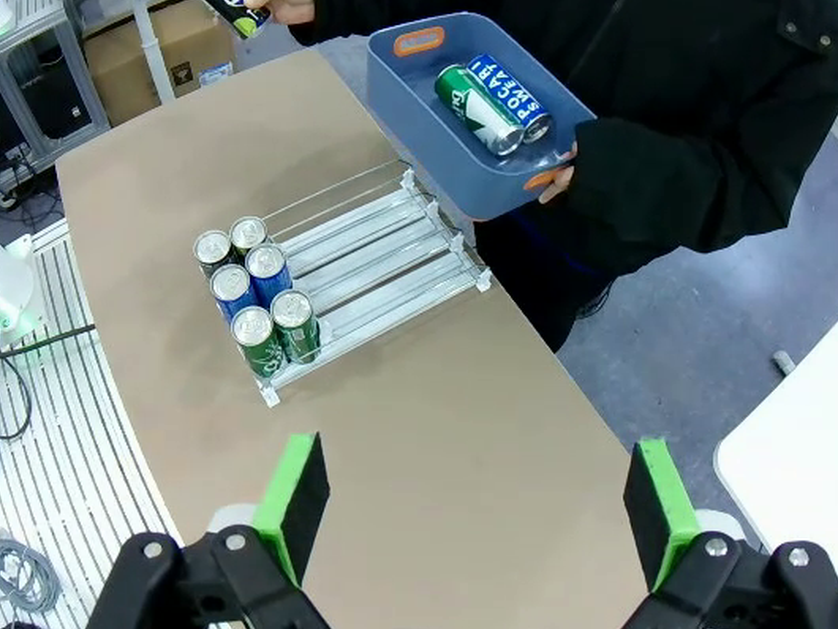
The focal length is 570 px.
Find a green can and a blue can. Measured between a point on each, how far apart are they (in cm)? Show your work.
Green can: pixel (294, 318), depth ≈ 66.9 cm
Blue can: pixel (234, 293), depth ≈ 67.0 cm
Gap across the image ≈ 8.6 cm
Depth gap = 67.0 − 66.9 = 0.1 cm
Total distance = √(gap across the image² + depth gap²) = √(8.6² + 0.1²) = 8.6 cm
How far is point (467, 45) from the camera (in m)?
0.756
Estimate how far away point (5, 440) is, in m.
0.754
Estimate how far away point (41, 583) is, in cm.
65.2
